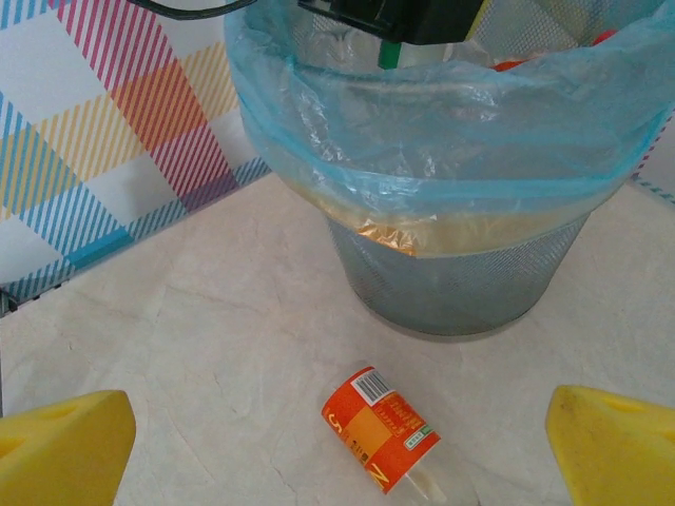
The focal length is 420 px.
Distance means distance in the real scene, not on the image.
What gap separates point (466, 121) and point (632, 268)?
343 millimetres

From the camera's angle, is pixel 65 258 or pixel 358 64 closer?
pixel 358 64

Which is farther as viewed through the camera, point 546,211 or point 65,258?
point 65,258

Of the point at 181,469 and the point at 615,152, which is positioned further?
the point at 181,469

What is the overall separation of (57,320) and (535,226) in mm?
522

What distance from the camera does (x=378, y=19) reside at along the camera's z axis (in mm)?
187

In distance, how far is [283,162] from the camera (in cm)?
21.6

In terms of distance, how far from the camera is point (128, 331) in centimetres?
46.2

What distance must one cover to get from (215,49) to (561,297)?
0.473 m

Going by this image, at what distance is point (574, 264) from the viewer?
16.43 inches

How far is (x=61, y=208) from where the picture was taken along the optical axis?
1.723 feet

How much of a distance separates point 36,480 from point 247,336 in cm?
37.2

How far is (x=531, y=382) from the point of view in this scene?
35.7 centimetres

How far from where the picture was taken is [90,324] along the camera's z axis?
477mm

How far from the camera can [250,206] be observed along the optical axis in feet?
1.793

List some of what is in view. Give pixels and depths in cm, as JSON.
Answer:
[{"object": "bin", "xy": [442, 137], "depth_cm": 17.4}, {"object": "orange-labelled bottle", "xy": [378, 427], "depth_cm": 30.0}]

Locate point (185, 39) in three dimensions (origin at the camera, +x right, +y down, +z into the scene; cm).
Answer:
(-16.9, -24.6, 47.0)

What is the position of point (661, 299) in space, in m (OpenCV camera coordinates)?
(0.305, 0.042, 0.380)
